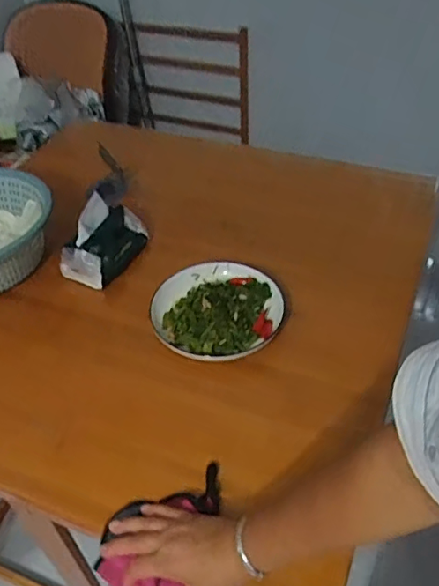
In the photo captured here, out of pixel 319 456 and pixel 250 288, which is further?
pixel 250 288

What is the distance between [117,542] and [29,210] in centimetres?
59.7

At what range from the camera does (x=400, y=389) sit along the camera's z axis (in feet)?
1.244

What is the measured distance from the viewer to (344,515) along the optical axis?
1.501ft

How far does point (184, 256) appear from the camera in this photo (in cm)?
96.0

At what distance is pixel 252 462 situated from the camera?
0.684 m

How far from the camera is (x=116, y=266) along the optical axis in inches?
36.65

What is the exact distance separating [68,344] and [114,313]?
0.297 feet

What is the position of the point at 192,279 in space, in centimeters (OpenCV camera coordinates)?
(-4.6, -2.2, 91.9)

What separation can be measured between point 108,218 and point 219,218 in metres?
0.204

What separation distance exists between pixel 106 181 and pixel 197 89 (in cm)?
108.1

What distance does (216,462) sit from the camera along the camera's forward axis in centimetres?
68.0

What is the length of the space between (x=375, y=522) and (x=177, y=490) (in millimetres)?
294

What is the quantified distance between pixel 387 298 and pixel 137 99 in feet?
4.873

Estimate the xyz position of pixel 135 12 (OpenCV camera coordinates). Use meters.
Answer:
(-0.331, -1.102, 2.165)

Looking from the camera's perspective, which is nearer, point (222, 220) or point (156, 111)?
point (222, 220)

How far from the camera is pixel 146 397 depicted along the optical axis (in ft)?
2.509

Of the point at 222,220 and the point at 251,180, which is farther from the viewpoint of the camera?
the point at 251,180

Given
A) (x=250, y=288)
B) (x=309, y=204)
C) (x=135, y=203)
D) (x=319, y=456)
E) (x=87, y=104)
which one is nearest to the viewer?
(x=319, y=456)

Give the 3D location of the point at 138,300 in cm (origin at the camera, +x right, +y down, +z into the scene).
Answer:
(-13.7, 1.2, 91.7)

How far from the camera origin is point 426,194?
4.129 ft

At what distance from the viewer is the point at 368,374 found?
86.8cm

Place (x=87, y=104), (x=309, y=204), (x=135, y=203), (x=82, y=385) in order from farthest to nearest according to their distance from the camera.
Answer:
(x=87, y=104), (x=135, y=203), (x=309, y=204), (x=82, y=385)
